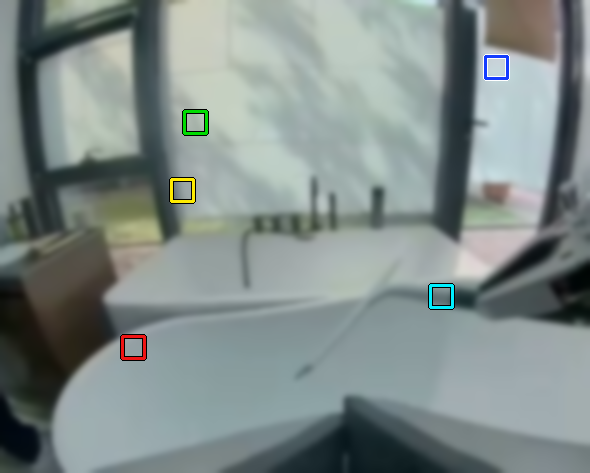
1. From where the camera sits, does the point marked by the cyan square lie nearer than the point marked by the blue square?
Yes
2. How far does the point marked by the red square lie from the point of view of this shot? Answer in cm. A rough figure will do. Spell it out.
Seventy-six centimetres
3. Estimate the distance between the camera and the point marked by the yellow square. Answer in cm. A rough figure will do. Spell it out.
One hundred fifty-eight centimetres
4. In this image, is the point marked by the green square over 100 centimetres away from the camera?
Yes
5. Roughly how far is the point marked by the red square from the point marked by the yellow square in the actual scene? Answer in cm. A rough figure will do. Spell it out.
One hundred one centimetres
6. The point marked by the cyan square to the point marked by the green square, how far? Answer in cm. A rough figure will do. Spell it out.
One hundred fifty-three centimetres
